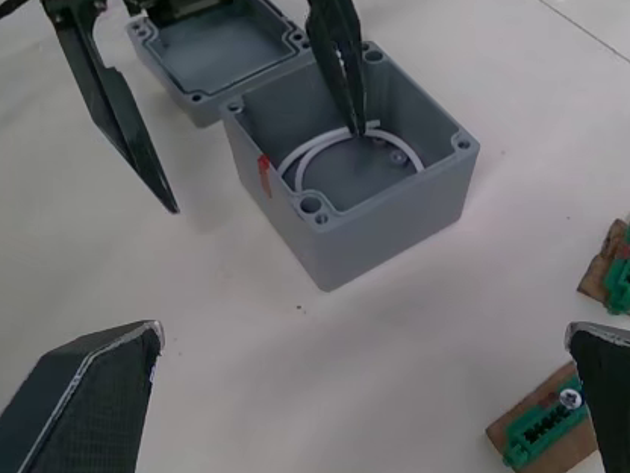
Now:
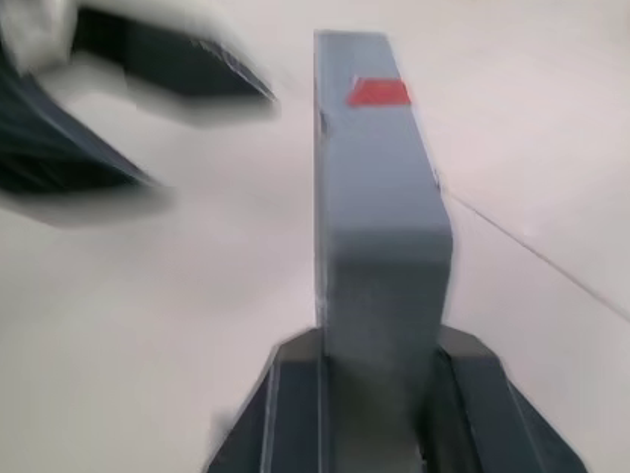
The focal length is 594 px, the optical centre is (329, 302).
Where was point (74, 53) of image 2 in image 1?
out of view
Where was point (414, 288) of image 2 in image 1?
moved
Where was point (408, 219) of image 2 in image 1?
moved
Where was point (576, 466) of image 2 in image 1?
on the gripper
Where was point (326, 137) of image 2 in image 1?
moved
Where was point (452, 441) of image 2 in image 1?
on the gripper
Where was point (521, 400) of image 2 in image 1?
on the gripper
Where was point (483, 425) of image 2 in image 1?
on the gripper
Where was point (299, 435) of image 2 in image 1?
on the gripper
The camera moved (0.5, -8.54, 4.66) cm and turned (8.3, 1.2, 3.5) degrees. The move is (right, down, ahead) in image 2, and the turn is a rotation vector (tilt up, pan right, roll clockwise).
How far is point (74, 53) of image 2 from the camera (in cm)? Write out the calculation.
In image 1: out of view, so can't triangulate
Estimated depth ≈ 21.5 cm
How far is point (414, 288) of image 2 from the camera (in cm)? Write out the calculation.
In image 1: it moved, so can't triangulate
Estimated depth ≈ 7.4 cm
